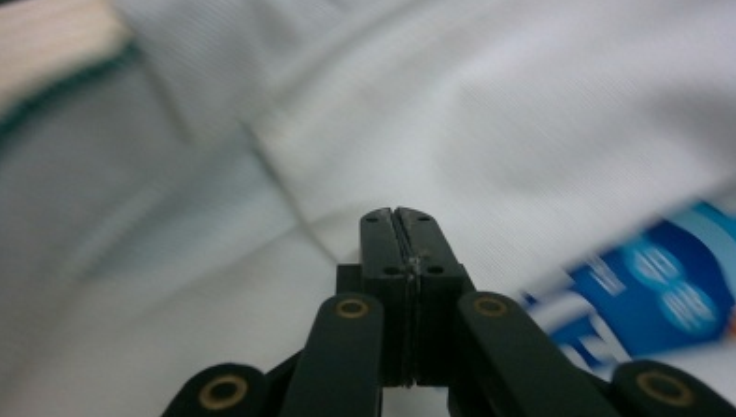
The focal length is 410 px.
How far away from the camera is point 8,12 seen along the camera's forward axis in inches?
8.93

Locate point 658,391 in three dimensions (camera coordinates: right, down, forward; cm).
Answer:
(4.1, 2.6, 5.7)

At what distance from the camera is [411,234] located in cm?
9.9

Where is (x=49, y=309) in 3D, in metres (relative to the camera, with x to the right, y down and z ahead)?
(-0.136, 0.043, 0.169)

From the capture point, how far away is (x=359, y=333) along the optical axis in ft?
0.213

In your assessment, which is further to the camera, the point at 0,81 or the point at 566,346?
the point at 0,81

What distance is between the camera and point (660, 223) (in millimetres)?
142

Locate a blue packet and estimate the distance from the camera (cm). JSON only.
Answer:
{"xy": [658, 292], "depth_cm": 13.5}

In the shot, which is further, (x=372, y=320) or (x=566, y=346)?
(x=566, y=346)

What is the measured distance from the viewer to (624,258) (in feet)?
0.452

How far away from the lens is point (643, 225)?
0.466 feet

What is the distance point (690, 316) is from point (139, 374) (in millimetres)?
201

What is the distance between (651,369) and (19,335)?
0.711ft

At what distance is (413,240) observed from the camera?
0.313ft

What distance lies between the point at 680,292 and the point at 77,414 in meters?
0.226

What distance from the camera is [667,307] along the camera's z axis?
0.133 m

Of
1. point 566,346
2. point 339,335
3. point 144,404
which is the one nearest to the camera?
point 339,335

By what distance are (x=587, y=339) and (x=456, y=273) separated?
0.078 meters
